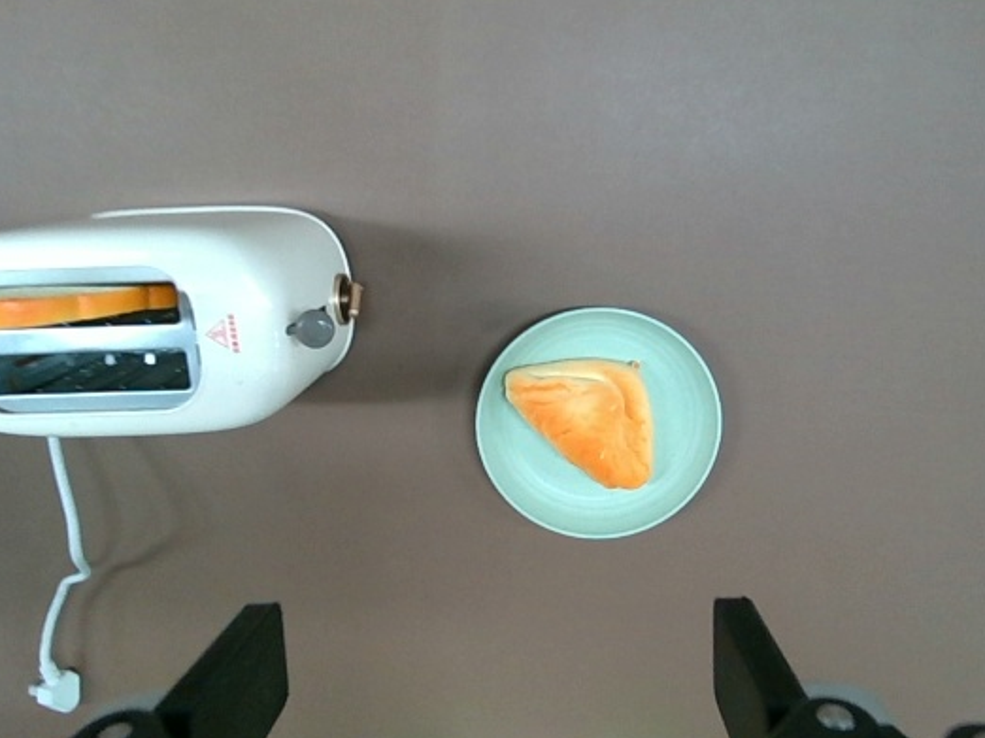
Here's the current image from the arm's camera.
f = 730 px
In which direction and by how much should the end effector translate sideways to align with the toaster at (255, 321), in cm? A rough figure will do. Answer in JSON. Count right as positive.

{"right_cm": -17}

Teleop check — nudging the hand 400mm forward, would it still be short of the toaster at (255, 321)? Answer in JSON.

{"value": false}

